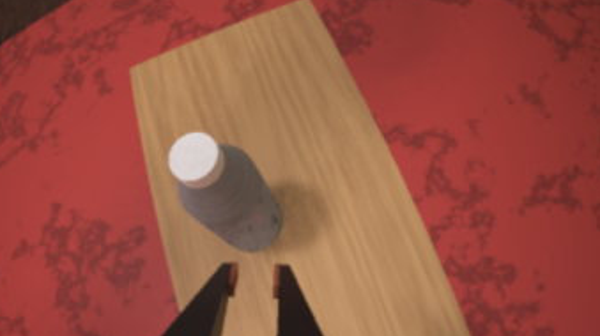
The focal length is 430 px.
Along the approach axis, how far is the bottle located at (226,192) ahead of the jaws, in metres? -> Approx. 0.112 metres.
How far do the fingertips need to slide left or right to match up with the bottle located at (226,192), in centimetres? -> I'd say 2.7 centimetres to the left.
